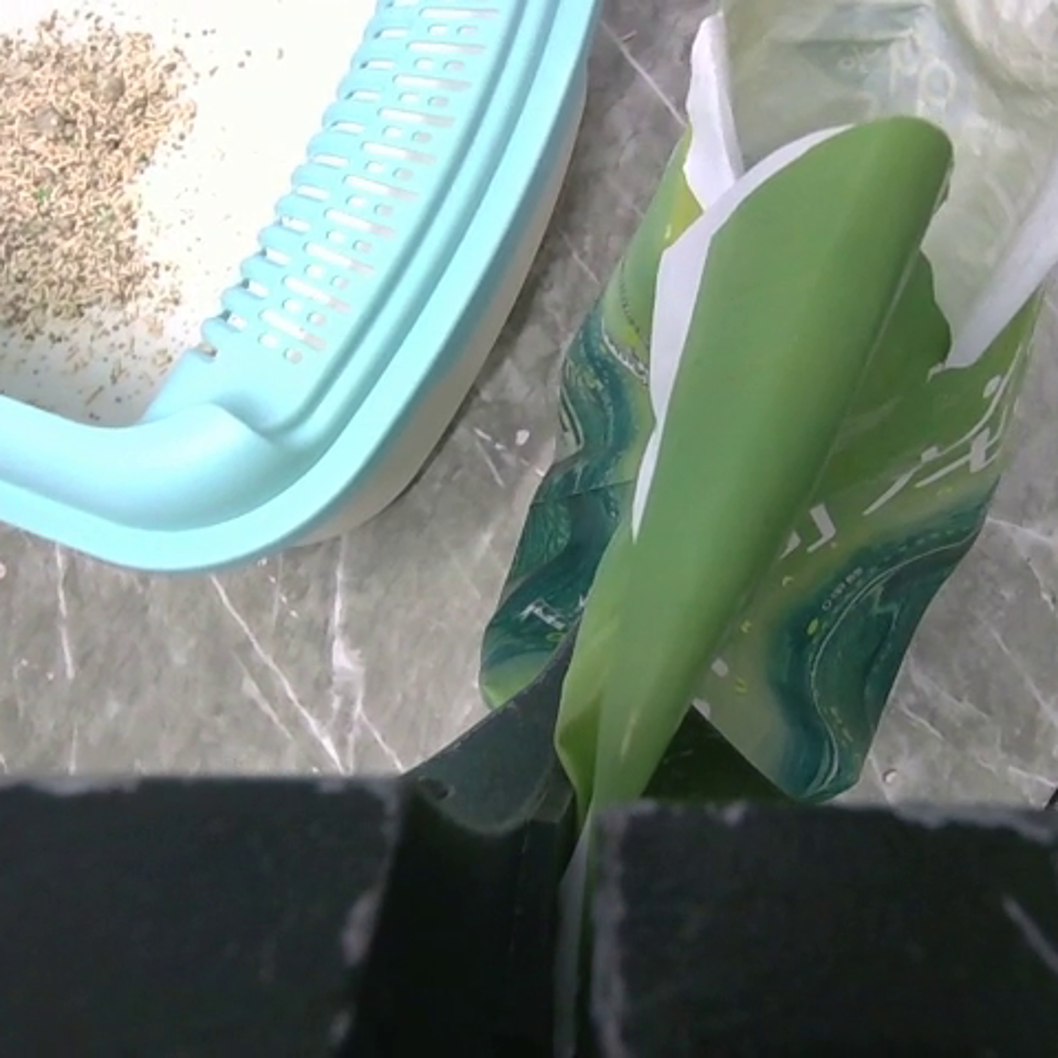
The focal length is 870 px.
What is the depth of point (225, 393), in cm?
27.7
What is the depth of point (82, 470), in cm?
27.2
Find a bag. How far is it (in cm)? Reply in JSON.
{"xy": [796, 364], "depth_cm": 6.8}
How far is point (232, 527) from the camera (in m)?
0.282
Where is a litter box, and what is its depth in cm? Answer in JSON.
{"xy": [316, 395], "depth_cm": 27.6}
